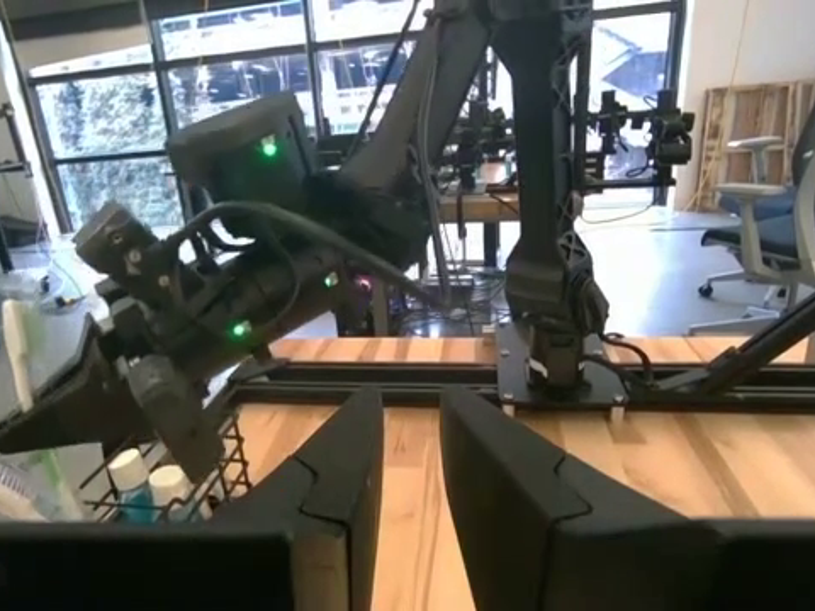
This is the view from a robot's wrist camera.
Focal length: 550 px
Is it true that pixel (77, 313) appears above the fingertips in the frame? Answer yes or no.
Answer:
Yes.
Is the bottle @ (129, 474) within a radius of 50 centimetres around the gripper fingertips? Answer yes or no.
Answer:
Yes.
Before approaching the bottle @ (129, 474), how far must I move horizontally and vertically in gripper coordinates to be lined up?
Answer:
17.1 centimetres to the left, 17.6 centimetres down.
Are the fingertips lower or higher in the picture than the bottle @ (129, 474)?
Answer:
Higher.
